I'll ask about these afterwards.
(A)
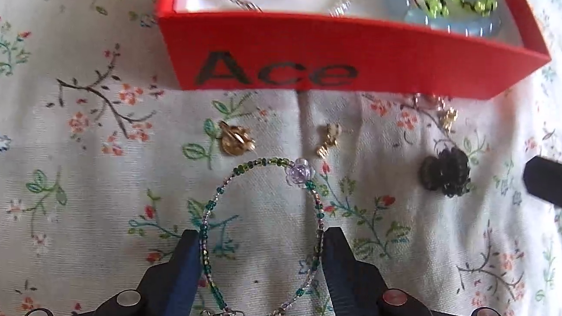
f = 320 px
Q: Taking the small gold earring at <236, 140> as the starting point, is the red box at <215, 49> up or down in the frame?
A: up
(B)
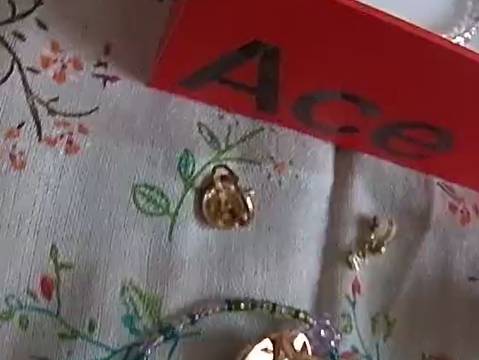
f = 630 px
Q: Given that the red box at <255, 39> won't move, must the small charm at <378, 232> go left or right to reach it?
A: left
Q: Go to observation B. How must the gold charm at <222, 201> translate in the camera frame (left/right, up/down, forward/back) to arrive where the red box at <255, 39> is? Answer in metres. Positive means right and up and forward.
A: +0.010, +0.033, -0.026
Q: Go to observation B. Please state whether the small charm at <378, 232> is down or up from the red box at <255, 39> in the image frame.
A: down
